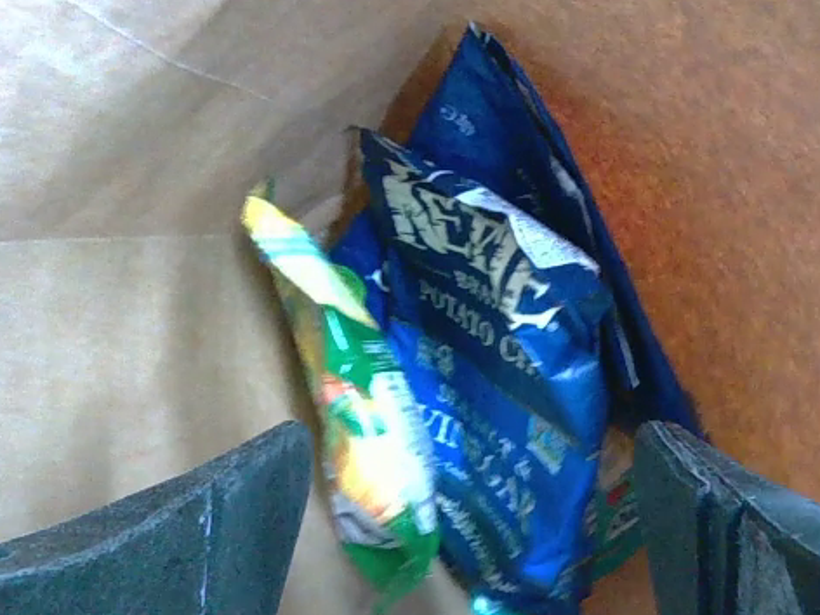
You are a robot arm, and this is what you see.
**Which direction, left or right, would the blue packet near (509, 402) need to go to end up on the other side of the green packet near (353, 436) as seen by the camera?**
left

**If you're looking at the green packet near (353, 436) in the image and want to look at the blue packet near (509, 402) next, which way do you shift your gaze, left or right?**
right

